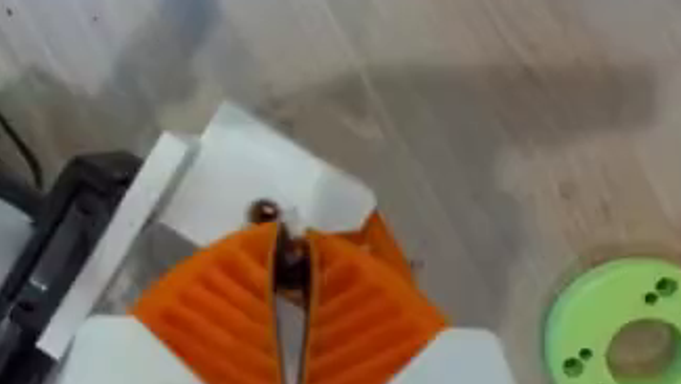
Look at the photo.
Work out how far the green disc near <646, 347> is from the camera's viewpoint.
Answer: 400 mm
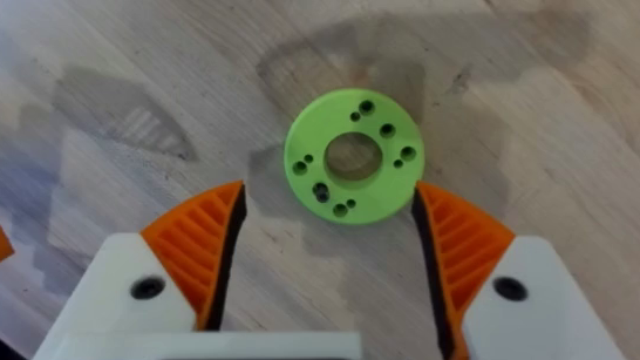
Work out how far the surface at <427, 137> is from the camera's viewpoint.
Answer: 282 mm
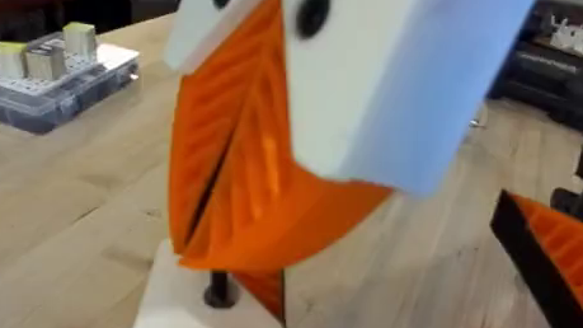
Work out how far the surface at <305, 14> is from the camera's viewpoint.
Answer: 110 mm
